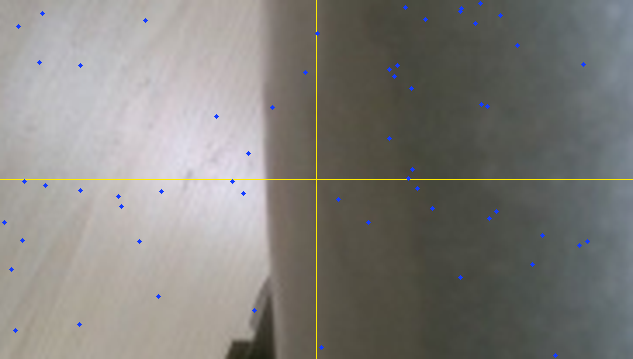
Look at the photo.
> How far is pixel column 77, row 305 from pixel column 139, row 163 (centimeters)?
approximately 6.4cm
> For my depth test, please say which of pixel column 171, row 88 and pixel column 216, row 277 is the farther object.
pixel column 216, row 277
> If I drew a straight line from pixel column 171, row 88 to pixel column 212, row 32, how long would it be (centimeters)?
approximately 3.5cm
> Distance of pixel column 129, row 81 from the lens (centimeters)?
approximately 29.5cm
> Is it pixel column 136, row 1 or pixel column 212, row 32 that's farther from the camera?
pixel column 212, row 32
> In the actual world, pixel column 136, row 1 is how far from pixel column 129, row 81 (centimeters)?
approximately 3.0cm
